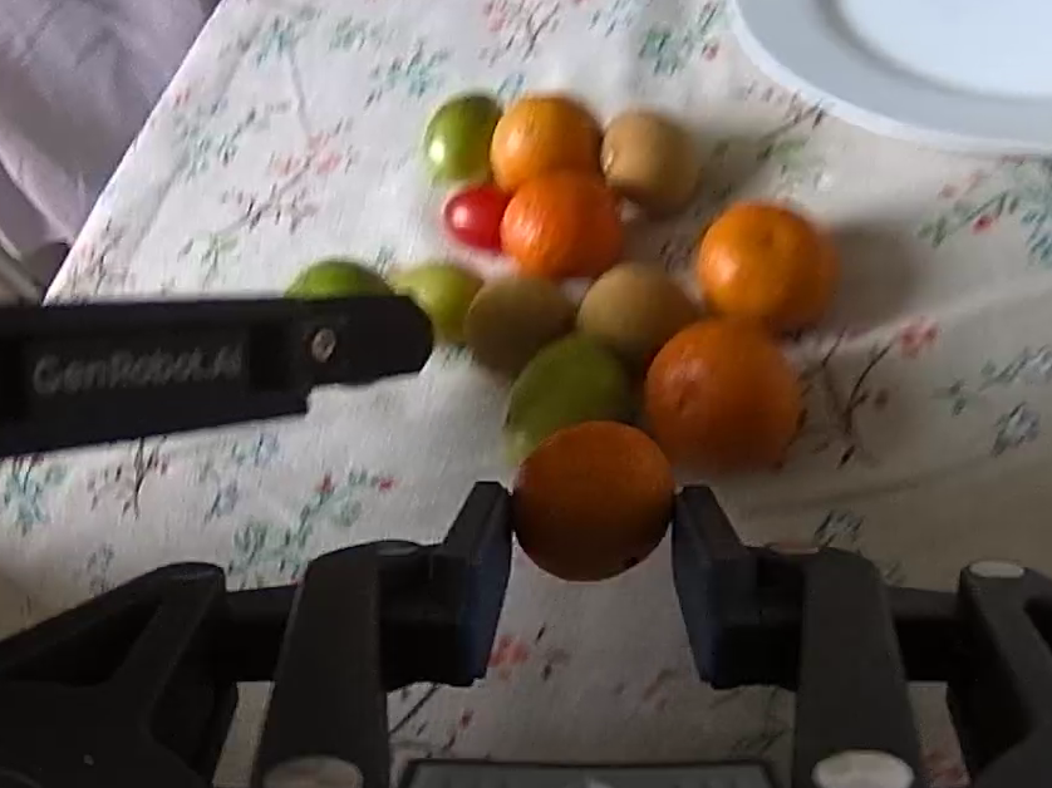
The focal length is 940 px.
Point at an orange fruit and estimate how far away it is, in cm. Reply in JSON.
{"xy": [595, 493], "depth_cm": 13.8}
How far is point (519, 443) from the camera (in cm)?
20.4
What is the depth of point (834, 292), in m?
0.227
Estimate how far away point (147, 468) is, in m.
0.259
